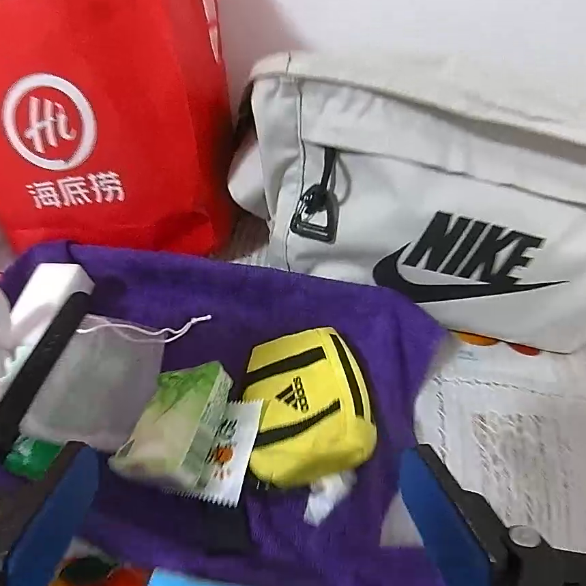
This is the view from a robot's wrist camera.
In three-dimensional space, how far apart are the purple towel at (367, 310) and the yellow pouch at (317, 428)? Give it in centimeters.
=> 10.4 cm
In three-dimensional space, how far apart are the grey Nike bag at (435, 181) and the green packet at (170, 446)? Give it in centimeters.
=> 22.2 cm
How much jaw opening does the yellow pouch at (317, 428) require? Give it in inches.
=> That'd be about 2.4 in.
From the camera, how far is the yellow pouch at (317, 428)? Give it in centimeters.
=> Its depth is about 20.9 cm.
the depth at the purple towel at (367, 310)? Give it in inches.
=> Maybe 11.0 in.
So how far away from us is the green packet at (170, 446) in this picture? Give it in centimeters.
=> About 21.8 cm from the camera.
